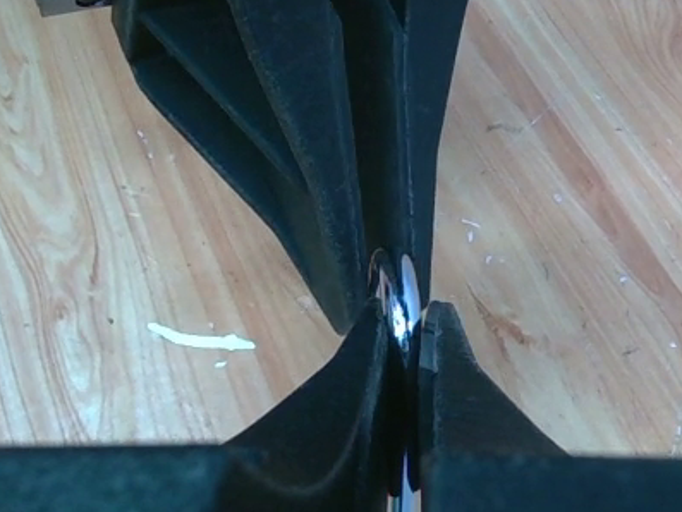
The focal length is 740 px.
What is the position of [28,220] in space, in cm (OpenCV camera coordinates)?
(-10.3, -1.2, 26.2)

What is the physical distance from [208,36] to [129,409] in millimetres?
129

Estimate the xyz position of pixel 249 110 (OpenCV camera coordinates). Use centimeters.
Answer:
(-1.7, -2.9, 14.9)

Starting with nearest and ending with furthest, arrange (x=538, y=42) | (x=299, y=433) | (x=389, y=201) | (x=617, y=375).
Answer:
1. (x=299, y=433)
2. (x=389, y=201)
3. (x=617, y=375)
4. (x=538, y=42)

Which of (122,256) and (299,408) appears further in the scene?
(122,256)

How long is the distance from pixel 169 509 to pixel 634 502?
0.020m

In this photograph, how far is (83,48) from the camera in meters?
0.295

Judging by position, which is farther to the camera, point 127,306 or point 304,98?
point 127,306

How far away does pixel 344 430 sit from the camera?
0.085 metres

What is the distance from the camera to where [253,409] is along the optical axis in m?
0.237

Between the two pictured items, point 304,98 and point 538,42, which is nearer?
point 304,98

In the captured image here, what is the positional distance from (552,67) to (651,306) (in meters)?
0.113

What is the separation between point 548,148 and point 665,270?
66 mm

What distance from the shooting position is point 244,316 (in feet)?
0.821

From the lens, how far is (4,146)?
0.899 ft

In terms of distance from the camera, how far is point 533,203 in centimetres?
27.5

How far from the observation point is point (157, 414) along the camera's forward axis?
0.772 feet

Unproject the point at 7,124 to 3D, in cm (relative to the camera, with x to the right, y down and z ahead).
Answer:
(-11.6, -4.7, 27.8)

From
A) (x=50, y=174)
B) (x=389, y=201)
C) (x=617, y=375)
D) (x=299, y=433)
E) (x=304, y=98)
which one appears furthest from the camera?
(x=50, y=174)

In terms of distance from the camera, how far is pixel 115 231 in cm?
26.2

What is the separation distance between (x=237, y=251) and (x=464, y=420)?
0.599 feet

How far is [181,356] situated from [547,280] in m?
0.127

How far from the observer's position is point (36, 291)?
0.824 feet
